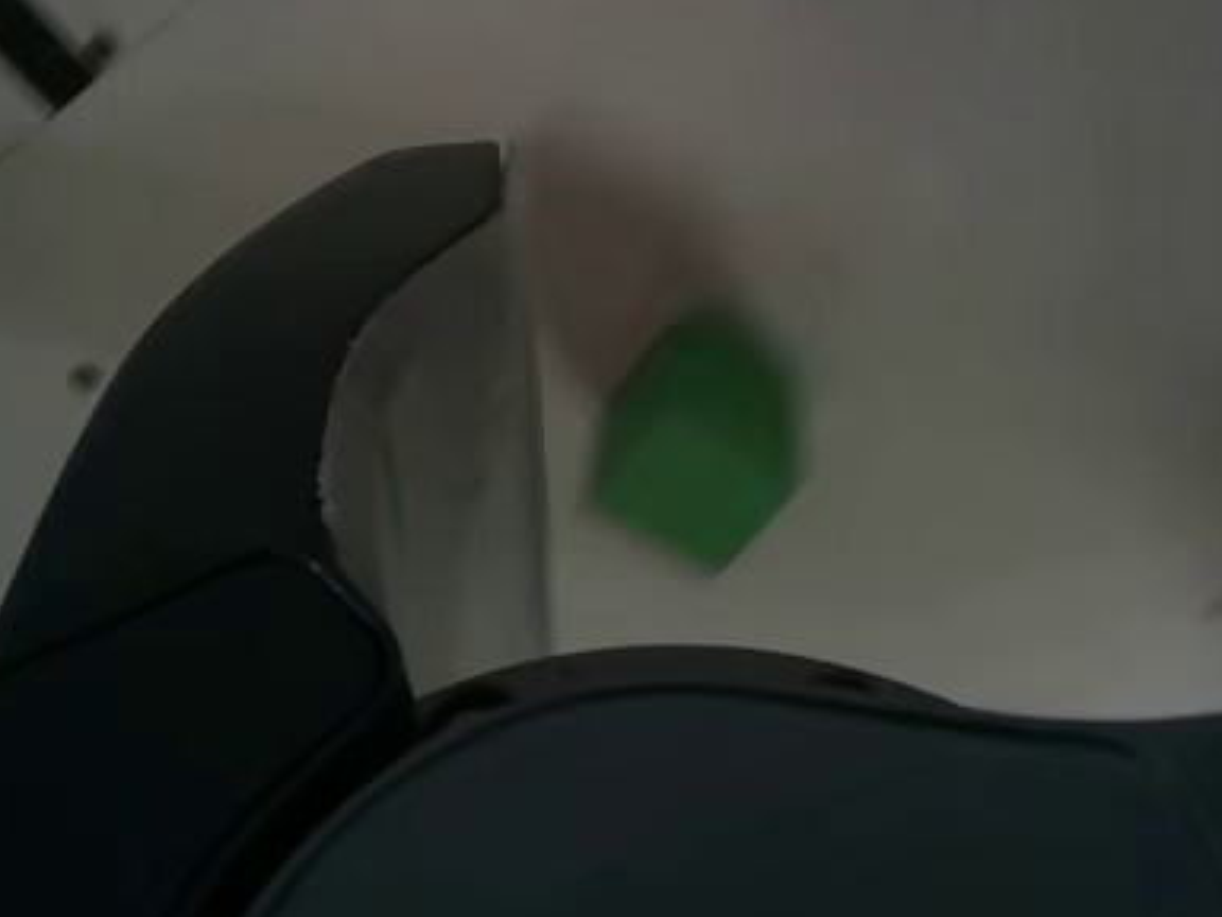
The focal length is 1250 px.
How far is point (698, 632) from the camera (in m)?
0.38
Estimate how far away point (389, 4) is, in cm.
29.4
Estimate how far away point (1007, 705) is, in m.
0.37
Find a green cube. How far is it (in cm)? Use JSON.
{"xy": [698, 450], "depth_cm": 29.3}
